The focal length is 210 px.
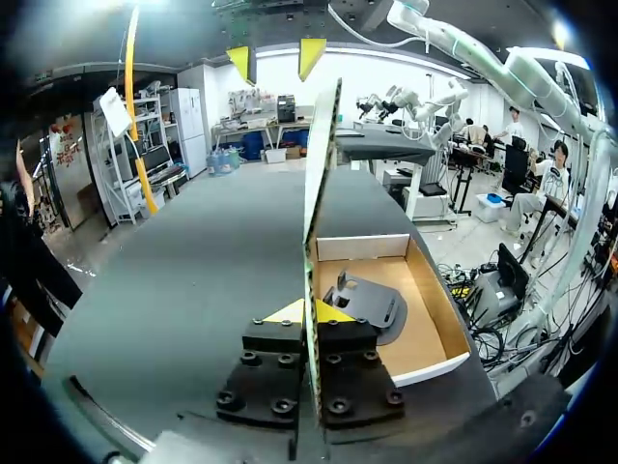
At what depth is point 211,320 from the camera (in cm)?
21.0

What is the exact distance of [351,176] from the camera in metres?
0.63

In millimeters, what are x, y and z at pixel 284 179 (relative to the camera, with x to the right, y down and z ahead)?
(-83, -151, 632)

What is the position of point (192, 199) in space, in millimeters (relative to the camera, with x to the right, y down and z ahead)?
(-360, -83, 546)

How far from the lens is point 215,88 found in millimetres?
3723

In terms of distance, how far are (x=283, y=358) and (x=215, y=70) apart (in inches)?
225.53

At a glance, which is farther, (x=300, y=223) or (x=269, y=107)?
(x=269, y=107)

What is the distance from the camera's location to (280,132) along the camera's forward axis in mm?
4023

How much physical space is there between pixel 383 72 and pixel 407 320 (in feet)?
17.16

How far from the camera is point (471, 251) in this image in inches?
53.83

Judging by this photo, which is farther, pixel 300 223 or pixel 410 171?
pixel 410 171

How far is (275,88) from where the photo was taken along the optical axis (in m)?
3.86

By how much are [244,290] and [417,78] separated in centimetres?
559.9

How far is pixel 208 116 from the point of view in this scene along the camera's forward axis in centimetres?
364.6

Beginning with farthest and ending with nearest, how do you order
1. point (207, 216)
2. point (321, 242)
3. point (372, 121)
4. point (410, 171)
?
point (372, 121) → point (410, 171) → point (207, 216) → point (321, 242)

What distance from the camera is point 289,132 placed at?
409.9 centimetres

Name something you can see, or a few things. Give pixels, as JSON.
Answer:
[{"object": "lid", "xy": [321, 156]}]

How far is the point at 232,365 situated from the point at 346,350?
0.16 metres
